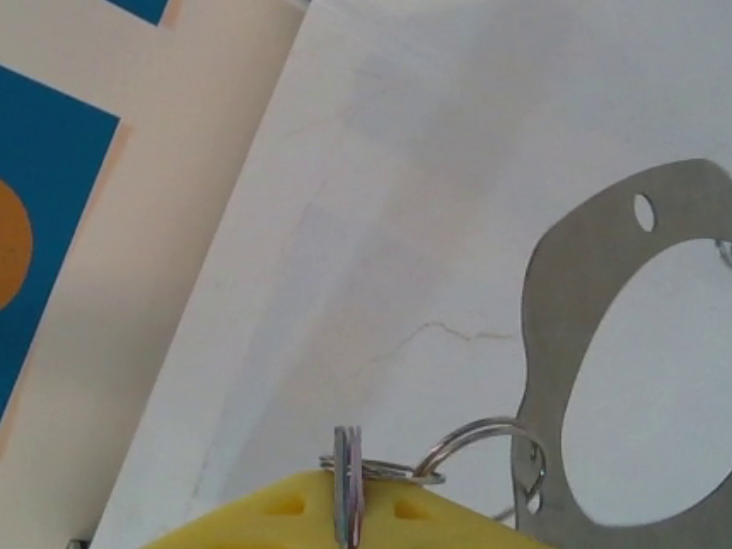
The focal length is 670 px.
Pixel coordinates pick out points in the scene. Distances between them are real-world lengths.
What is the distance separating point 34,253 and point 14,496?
0.940 feet

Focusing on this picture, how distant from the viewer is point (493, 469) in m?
0.319

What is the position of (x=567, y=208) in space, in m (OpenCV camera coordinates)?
(0.100, -0.033, 0.337)

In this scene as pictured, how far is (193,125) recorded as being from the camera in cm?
76.7

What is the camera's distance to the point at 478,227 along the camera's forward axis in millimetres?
386

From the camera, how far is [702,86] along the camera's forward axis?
29.4 centimetres

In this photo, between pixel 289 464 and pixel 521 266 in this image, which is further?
pixel 289 464

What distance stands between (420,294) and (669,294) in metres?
0.161

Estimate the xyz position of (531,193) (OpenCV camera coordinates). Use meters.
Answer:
(0.088, -0.043, 0.359)

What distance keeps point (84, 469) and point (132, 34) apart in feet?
1.658

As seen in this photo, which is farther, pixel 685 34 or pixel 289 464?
pixel 289 464

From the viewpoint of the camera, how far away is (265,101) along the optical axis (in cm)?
80.4

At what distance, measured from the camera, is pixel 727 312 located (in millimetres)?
254

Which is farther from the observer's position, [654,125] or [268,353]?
[268,353]

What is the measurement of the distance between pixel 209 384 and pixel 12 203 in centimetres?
29.6

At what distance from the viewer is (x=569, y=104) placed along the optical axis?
358mm

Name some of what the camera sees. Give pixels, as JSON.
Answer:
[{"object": "keyring", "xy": [533, 437]}]

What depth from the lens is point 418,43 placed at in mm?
511
